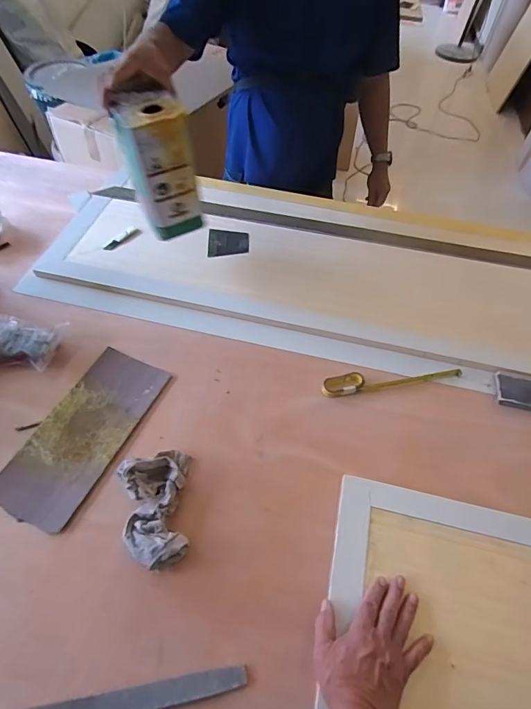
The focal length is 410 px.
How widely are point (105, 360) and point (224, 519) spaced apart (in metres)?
0.389

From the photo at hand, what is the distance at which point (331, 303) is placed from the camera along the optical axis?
1.104 m

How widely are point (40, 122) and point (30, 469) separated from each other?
2.006m

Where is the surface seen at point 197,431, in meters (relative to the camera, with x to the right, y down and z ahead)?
(-0.121, 0.137, 0.726)

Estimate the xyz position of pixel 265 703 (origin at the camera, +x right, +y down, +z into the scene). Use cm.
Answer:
(0.0, 44.0, 51.3)

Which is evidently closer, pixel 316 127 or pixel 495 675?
pixel 495 675

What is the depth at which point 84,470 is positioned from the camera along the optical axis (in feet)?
2.206

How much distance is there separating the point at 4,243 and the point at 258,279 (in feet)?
2.016

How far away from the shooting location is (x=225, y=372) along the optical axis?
2.619 feet

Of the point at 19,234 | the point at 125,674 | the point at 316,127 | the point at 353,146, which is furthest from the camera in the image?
the point at 353,146

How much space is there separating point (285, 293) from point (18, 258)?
2.134 feet

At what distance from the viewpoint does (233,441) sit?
719 millimetres

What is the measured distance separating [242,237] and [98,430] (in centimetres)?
56.7

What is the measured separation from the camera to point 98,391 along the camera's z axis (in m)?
0.756

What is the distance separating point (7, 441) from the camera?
68.3 cm

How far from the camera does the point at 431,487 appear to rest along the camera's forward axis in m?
0.661

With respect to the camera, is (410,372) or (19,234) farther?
(19,234)

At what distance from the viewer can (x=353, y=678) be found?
0.485 meters

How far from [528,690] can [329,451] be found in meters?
0.398

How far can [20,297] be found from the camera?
898mm

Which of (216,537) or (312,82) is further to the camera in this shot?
(312,82)

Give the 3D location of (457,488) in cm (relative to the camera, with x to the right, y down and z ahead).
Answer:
(31.1, 21.8, 65.8)

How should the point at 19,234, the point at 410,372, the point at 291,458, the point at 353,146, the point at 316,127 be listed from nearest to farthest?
the point at 291,458 → the point at 410,372 → the point at 19,234 → the point at 316,127 → the point at 353,146
